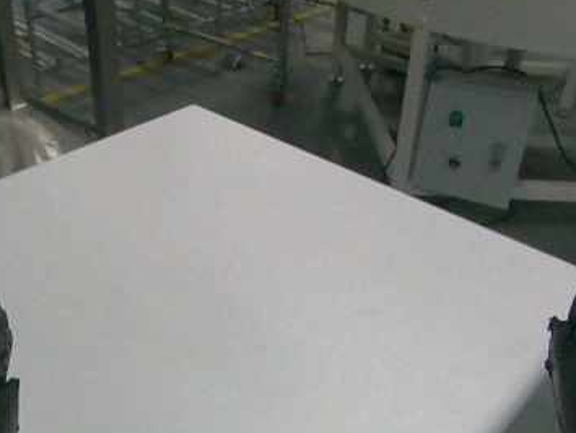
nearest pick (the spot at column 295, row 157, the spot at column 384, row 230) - the spot at column 384, row 230
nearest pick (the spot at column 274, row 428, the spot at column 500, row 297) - the spot at column 274, row 428
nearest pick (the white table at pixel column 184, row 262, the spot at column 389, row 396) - the spot at column 389, row 396
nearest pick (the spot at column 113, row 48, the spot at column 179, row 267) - the spot at column 179, row 267
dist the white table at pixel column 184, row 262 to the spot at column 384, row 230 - 7.0 inches
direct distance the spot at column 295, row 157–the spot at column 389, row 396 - 12.9 inches
